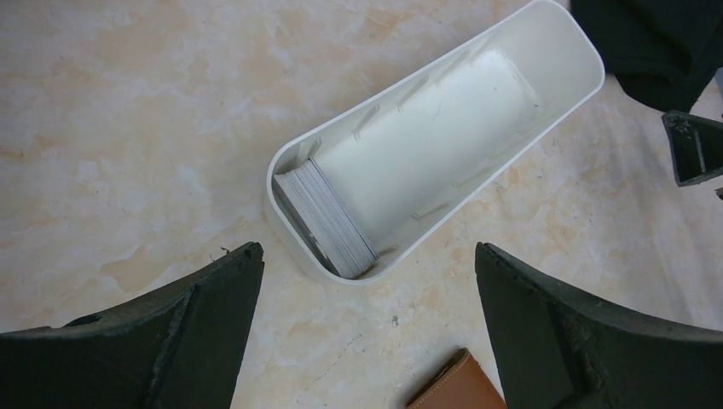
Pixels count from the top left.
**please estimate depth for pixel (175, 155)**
Approx. 0.281 metres.

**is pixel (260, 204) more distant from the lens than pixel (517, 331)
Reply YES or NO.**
YES.

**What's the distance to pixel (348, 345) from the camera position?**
Approx. 0.291 metres.

